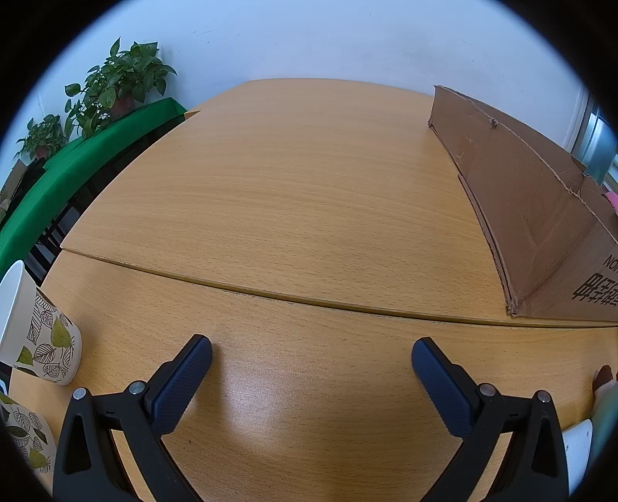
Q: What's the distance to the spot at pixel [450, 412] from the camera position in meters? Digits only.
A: 0.064
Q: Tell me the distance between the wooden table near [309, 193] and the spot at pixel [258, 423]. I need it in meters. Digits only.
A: 0.163
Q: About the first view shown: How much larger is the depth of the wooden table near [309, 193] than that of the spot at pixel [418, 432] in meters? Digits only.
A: 0.100
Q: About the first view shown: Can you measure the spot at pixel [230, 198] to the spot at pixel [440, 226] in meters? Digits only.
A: 0.171
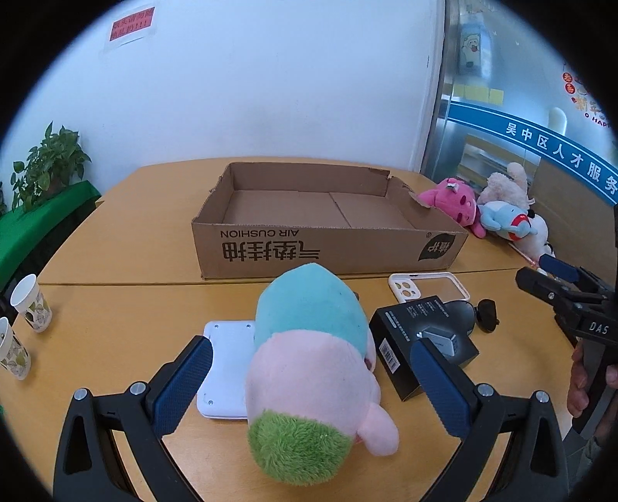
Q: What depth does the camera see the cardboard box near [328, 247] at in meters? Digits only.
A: 0.291
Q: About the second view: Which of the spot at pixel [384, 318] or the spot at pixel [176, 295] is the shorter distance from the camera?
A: spot at pixel [384, 318]
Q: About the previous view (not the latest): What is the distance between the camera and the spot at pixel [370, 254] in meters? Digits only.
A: 0.148
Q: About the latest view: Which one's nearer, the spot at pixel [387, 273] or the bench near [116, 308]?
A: bench near [116, 308]
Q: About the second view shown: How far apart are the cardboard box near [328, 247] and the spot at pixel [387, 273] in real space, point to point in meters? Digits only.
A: 0.115
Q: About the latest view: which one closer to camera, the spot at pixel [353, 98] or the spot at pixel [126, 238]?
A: spot at pixel [126, 238]
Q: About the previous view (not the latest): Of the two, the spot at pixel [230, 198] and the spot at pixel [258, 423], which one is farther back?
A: spot at pixel [230, 198]
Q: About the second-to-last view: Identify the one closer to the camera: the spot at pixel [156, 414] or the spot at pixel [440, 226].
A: spot at pixel [156, 414]
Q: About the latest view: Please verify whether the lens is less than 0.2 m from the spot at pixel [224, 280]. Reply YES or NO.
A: NO.
